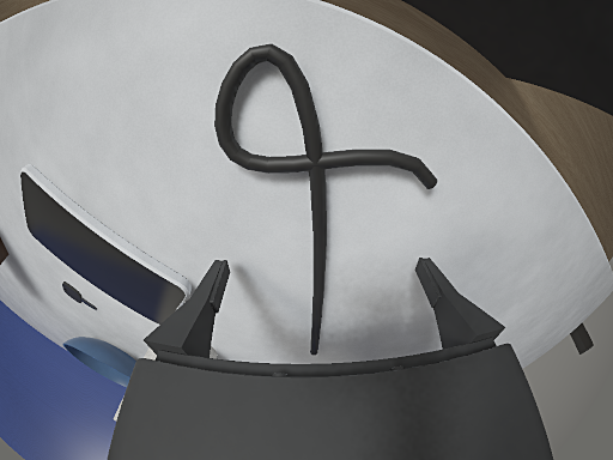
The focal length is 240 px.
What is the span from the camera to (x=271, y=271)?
0.410 ft

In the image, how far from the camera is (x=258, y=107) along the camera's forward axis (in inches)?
2.97

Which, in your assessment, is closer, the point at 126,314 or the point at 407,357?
the point at 407,357

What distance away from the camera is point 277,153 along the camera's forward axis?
8.6cm

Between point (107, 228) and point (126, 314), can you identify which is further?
point (126, 314)

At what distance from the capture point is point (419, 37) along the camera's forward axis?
596 millimetres

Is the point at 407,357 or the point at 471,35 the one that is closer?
the point at 407,357

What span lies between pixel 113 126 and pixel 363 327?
189mm

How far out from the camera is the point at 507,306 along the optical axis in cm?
15.9

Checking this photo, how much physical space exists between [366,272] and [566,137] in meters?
1.61

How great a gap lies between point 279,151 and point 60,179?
0.432ft

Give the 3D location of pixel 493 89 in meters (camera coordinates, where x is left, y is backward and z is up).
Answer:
(-0.763, -0.666, 0.573)

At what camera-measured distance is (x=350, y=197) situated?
97 millimetres

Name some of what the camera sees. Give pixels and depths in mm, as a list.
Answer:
- phone [99,250]: 108 mm
- key [76,295]: 155 mm
- bowl [104,356]: 191 mm

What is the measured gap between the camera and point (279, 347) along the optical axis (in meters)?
0.18

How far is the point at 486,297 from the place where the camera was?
0.15 metres

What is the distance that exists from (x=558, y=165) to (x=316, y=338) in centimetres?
164.0

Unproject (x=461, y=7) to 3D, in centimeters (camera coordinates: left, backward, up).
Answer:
(-42.6, -36.8, 61.0)
